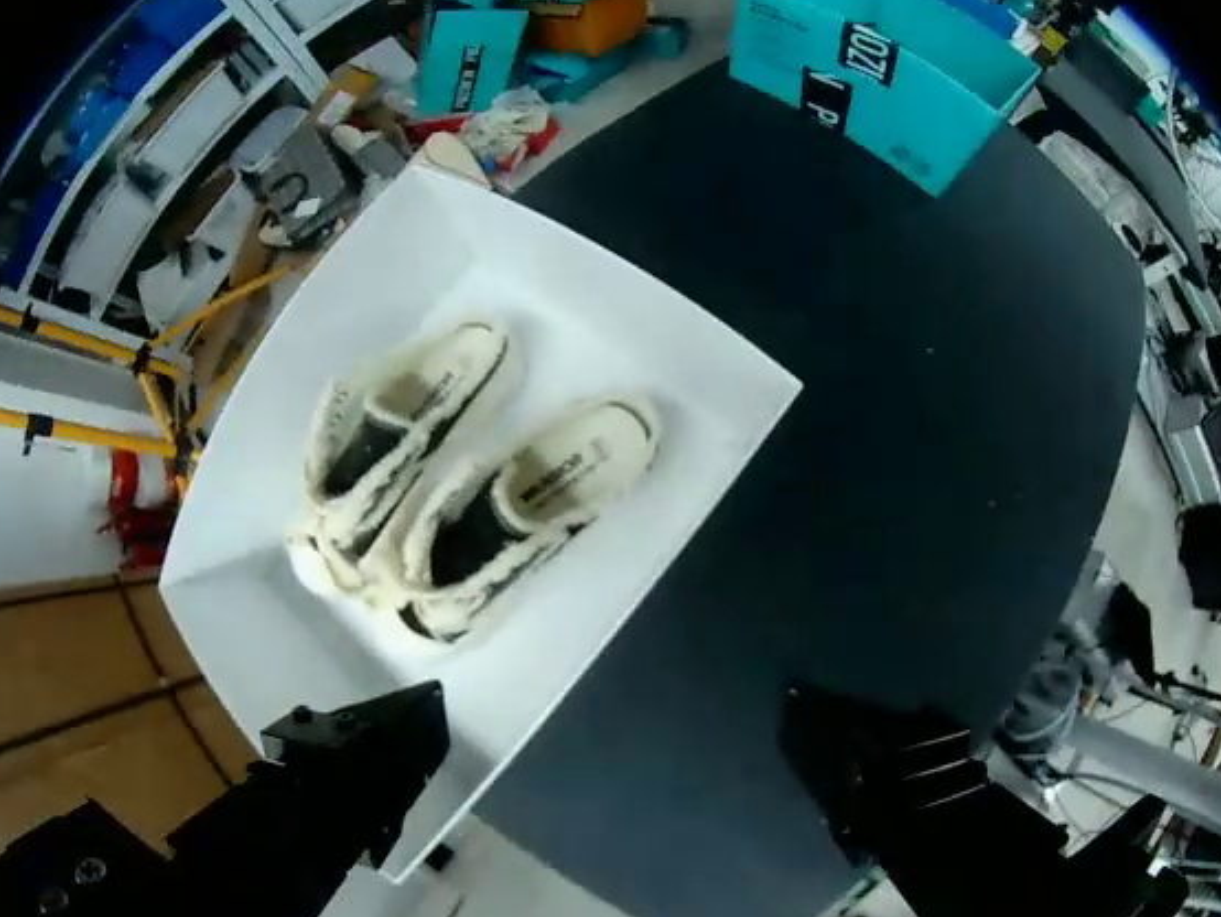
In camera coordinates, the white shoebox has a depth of three hundred sixteen millimetres.
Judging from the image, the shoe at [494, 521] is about one hundred ninety-five millimetres long.
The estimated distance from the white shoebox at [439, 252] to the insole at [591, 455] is two hundred nineteen millimetres.
